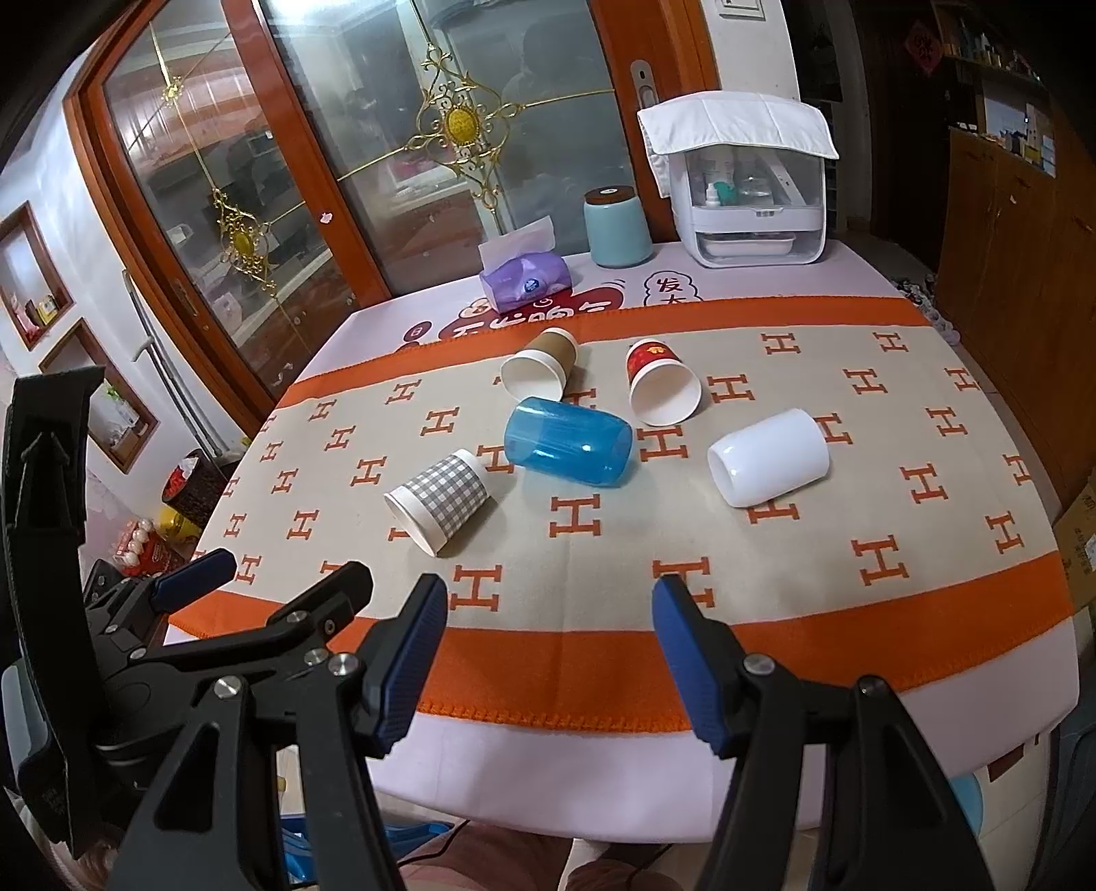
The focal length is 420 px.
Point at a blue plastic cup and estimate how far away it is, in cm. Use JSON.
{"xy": [565, 441], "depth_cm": 36.6}
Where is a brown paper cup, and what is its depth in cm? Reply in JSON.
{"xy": [542, 366], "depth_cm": 44.0}
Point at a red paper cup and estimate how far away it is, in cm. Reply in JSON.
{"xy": [664, 394], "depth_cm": 39.5}
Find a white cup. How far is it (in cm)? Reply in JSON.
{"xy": [774, 456], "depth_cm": 29.6}
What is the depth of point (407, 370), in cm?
62.3
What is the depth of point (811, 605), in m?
0.261
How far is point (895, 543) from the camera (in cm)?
26.2
